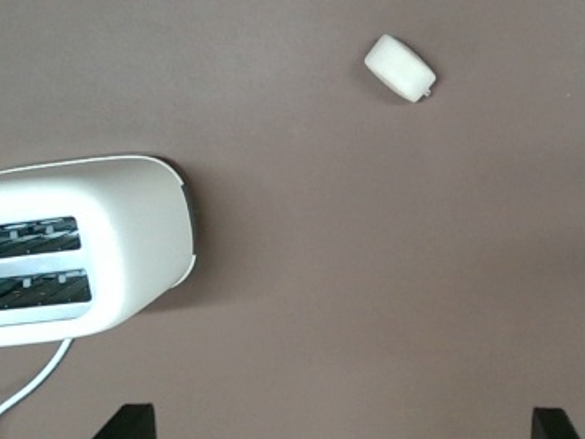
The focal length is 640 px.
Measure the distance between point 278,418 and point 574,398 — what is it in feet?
1.00

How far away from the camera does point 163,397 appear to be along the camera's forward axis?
69.4 cm

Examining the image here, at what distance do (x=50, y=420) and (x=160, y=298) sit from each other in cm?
18.7

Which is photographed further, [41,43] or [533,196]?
[41,43]

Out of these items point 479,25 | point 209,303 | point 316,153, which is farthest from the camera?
point 209,303

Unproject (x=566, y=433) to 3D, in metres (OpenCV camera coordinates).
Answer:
(0.057, 0.045, 0.127)

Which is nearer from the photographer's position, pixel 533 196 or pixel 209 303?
pixel 533 196

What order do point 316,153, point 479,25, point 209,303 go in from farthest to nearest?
point 209,303
point 316,153
point 479,25

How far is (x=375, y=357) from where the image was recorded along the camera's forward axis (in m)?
0.64

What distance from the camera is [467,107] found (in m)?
0.58

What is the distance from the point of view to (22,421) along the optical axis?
729 mm

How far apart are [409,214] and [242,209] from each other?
6.50 inches

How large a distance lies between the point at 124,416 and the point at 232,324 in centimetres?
52.0

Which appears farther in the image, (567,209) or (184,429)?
(184,429)

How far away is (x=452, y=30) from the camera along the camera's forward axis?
0.57 m

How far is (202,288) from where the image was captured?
66.4 centimetres

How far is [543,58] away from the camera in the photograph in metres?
0.56

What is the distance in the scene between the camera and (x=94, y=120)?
653 millimetres

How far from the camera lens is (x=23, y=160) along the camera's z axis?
67.4cm

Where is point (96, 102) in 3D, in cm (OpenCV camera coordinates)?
(-18.9, -11.4, 64.9)

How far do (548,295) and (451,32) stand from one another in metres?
0.27

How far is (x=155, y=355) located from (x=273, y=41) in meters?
0.34

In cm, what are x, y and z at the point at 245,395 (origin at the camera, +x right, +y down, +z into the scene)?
(-4.7, 18.2, 67.6)
